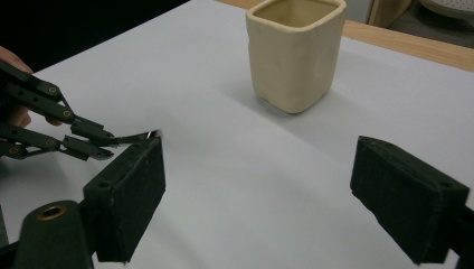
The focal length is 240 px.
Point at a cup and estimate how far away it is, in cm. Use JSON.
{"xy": [309, 38], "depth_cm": 21.5}
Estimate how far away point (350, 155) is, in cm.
24.4
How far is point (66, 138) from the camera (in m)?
0.196
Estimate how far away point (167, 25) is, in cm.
52.1
